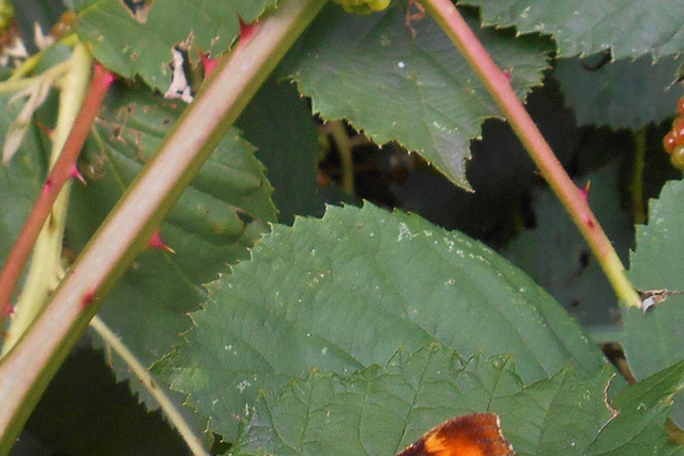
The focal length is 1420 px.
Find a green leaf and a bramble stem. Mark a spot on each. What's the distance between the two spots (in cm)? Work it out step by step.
Green leaf: at (363, 309), depth ≈ 14.8 cm
Bramble stem: at (516, 114), depth ≈ 14.5 cm
Offset in the image plane ≈ 2.5 cm
Depth offset = 14.8 − 14.5 = 0.3 cm
Total distance = √(offset in the image plane² + depth offset²) = √(2.5² + 0.3²) = 2.5 cm
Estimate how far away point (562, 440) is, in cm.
12.8
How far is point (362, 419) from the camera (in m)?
0.13
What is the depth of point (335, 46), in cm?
16.4
